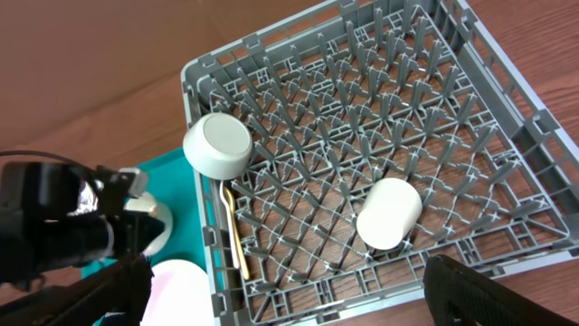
**Question:** how far forward must the claw go to be level with the white cup at 389,215
**Answer:** approximately 22.0 centimetres

**Question:** State the lateral offset of the white cup at 389,215 with respect to the gripper tips.
**Answer:** 12.0 centimetres to the right

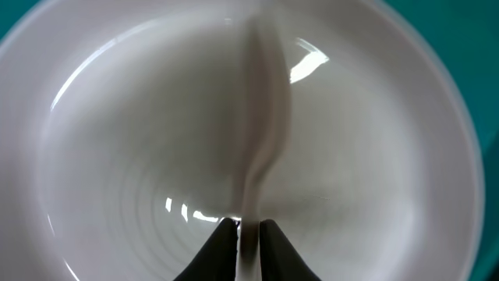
**Question:** how far forward must the claw go to be level with the white plate at 118,104
**Answer:** approximately 2.3 centimetres

**Question:** State the lateral offset of the white plate at 118,104 with respect to the gripper tips.
**Answer:** 5.0 centimetres to the left

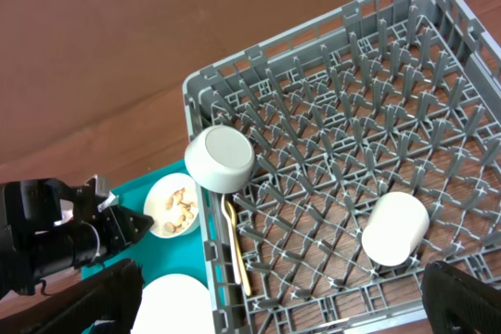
**Question:** how far forward must the claw go to be level with the white cup at 393,232
**Answer:** approximately 21.4 centimetres

**Question:** State the lateral offset of the white cup at 393,232 with respect to the gripper tips.
**Answer:** 12.9 centimetres to the right

